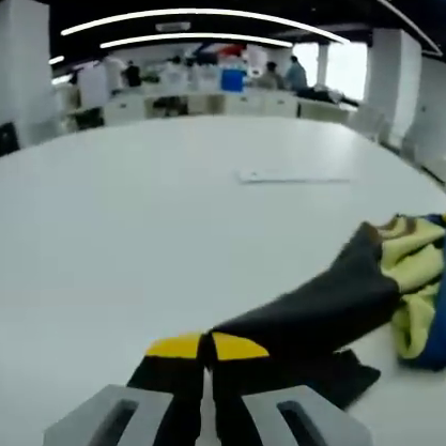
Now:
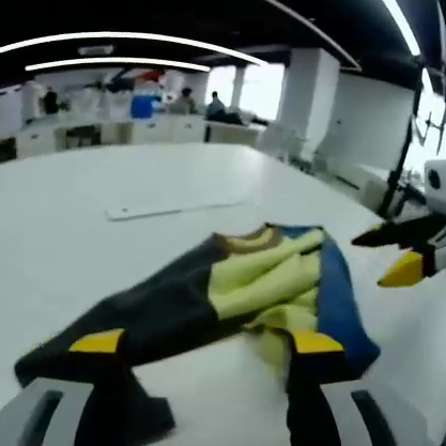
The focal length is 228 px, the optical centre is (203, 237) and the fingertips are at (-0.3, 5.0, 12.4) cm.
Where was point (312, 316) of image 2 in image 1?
[432, 308]
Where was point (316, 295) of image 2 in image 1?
[437, 289]
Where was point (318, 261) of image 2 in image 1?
[442, 254]
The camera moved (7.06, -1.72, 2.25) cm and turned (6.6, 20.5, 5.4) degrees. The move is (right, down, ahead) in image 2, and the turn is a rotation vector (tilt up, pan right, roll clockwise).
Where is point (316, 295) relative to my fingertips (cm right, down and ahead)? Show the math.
Match in image 1: (437, 289)
Lens distortion: too large to triangulate
Depth by eye ≈ 21.5 cm
Right of the camera ≈ 11.9 cm
Down from the camera ≈ 6.1 cm
Offset = (right, down, depth) − fingertips = (11.9, 6.1, 21.5) − (-0.3, 5.0, 12.4) = (12.2, 1.1, 9.1) cm
Between the fingers? no
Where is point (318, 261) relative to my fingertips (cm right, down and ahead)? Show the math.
Match in image 1: (442, 254)
Lens distortion: too large to triangulate
Depth by eye ≈ 26.4 cm
Right of the camera ≈ 14.6 cm
Down from the camera ≈ 3.0 cm
Offset = (right, down, depth) − fingertips = (14.6, 3.0, 26.4) − (-0.3, 5.0, 12.4) = (14.9, -2.0, 14.0) cm
Between the fingers? no
